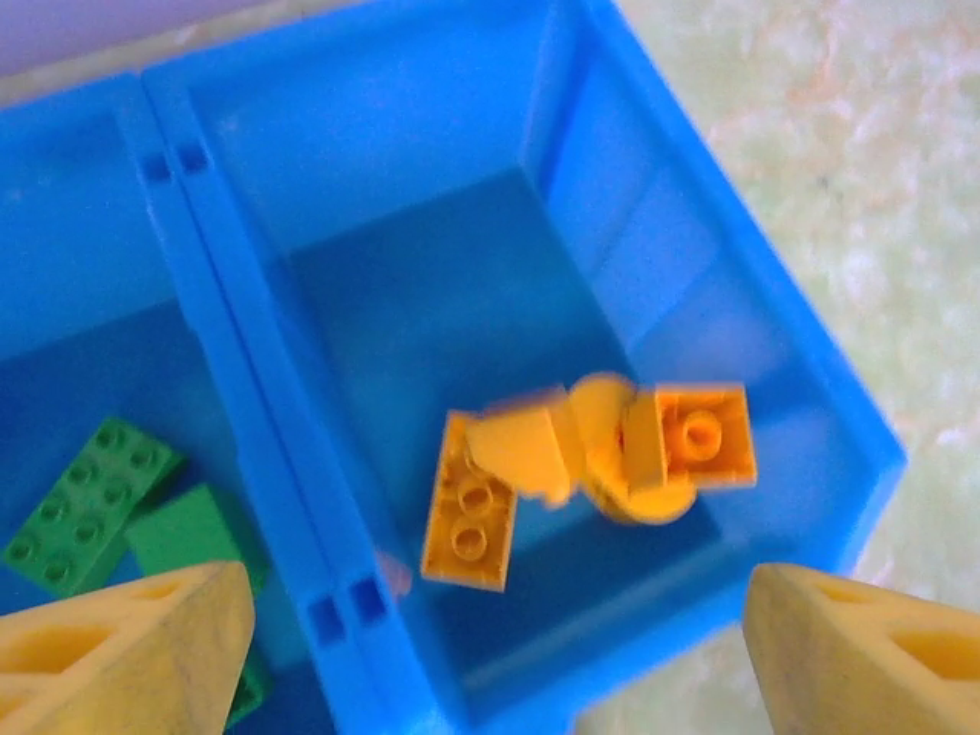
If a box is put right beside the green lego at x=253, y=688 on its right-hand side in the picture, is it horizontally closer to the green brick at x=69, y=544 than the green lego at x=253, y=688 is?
No.
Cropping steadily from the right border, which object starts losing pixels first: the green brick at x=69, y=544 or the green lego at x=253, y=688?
The green lego.
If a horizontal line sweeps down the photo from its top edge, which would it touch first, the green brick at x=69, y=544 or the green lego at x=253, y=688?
The green brick.
